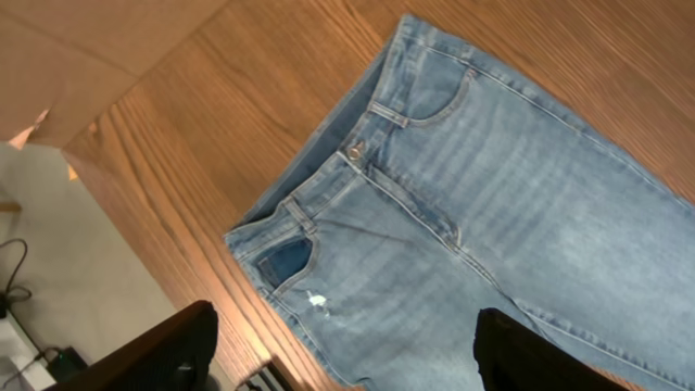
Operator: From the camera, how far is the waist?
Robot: around 446 millimetres
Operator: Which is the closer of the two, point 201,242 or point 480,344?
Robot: point 480,344
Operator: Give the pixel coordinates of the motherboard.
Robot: I don't see the motherboard anywhere in the frame.
